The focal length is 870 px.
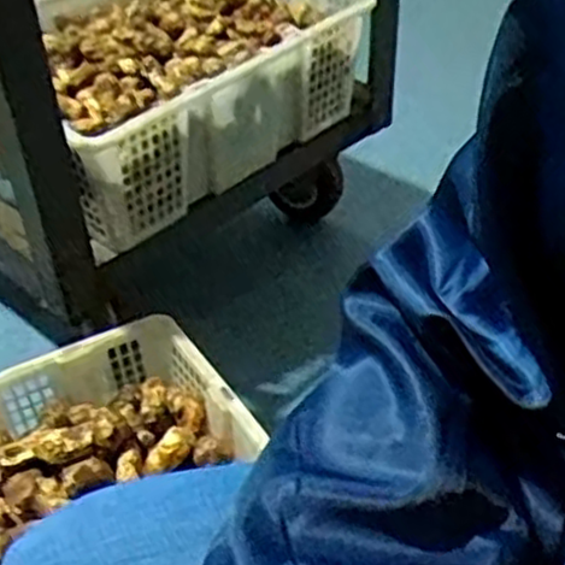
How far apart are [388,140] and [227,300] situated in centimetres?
34.9

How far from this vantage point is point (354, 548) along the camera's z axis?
1.073 feet

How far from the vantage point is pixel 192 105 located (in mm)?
935

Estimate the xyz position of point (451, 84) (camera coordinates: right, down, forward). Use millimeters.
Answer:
(276, -322, 1442)

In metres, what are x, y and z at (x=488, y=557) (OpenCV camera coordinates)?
(0.082, 0.109, 0.337)

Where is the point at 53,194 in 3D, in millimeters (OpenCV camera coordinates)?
(-229, -87, 884)

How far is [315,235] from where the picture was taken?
1.304 metres

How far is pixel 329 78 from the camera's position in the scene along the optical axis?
112.8 cm

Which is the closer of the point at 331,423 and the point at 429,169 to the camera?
the point at 331,423

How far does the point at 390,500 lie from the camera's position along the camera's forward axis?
1.097 ft

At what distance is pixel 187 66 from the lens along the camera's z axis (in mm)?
1020

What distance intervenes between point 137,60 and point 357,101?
32.4 cm

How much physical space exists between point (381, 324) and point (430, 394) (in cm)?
4.5

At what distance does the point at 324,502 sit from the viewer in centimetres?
33.5

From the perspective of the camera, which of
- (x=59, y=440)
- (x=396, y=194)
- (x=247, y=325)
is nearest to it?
(x=59, y=440)

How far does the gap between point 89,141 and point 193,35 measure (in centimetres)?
25.5

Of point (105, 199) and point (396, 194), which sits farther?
point (396, 194)

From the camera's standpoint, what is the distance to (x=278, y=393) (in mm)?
1089

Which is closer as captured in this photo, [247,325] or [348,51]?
[348,51]

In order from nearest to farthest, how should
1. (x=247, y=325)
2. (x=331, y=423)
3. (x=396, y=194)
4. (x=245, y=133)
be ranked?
(x=331, y=423) → (x=245, y=133) → (x=247, y=325) → (x=396, y=194)

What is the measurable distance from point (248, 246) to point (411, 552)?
878 mm

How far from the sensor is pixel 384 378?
0.376m

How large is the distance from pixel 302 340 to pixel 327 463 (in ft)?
3.399
